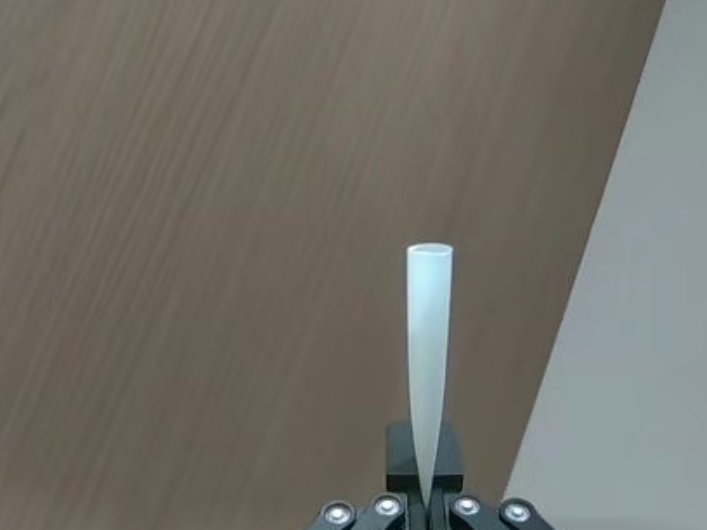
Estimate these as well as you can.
How far back from the lens is the surface at (x=87, y=345)?
[A] 216 mm
[B] 140 mm
[C] 333 mm
C
How far back from the lens is the surface at (x=16, y=494)?
[A] 1300 mm
[B] 648 mm
[C] 323 mm
C
How far back from the lens is the surface at (x=577, y=187)?
[A] 661 mm
[B] 415 mm
A
How far back from the lens is the surface at (x=255, y=239)?
[A] 683 mm
[B] 1175 mm
[C] 397 mm
[D] 2021 mm
C
